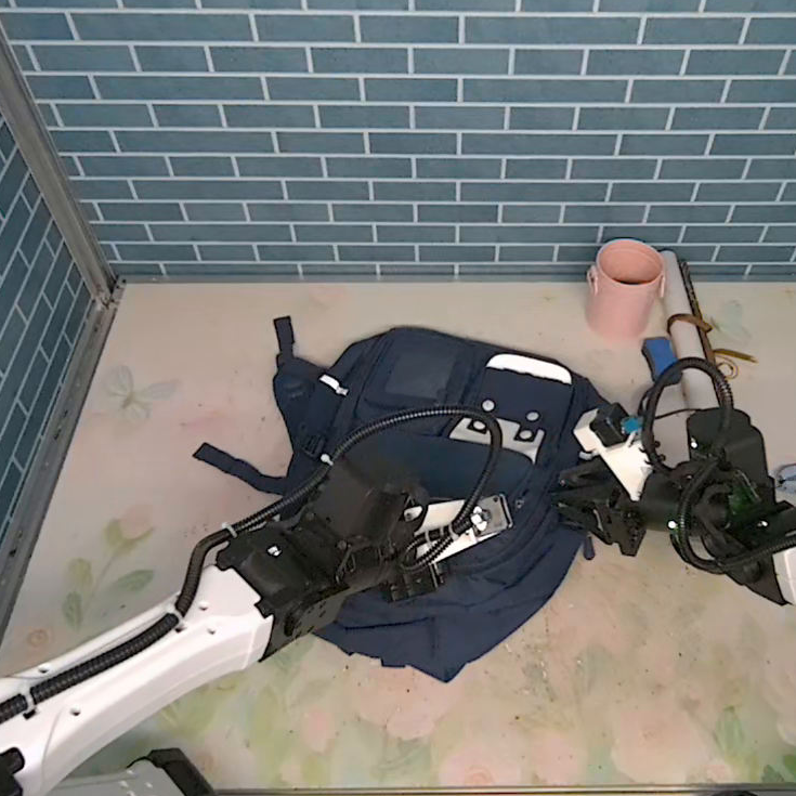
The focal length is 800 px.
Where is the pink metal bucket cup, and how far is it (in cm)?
(626, 282), 109.6 cm
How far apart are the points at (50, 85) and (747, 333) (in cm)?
101.3
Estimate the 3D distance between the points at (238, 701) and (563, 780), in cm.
34.4
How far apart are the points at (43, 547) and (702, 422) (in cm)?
77.0
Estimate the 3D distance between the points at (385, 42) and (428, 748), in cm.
79.8
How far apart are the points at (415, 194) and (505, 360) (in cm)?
27.8
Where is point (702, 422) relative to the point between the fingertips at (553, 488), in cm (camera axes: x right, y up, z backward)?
12.0, 8.3, 12.9
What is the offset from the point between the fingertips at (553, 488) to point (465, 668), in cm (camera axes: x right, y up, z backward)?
-9.6, -19.2, 0.6
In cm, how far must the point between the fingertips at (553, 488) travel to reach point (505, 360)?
25.9
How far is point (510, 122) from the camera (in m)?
1.054
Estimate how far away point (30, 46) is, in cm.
97.3
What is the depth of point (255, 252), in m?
1.242
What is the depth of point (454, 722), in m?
0.831
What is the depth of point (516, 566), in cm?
82.8
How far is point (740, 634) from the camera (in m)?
0.882
